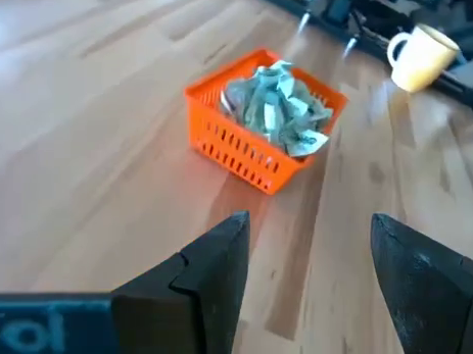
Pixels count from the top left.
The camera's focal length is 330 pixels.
How far into the scene is the orange bin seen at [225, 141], counting from the camera? I need it in millimetres.
Answer:
Around 271 mm.
If the jaws kept going straight ahead, would they pass within 42 mm of the orange bin?
Answer:
No.
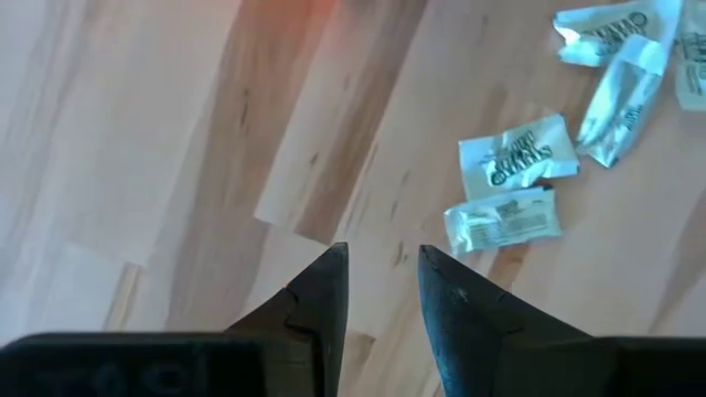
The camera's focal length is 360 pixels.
How far into the scene is the stray packet seen at [511, 218], counting from the camera? I need it in millimetres.
Answer:
Around 192 mm.
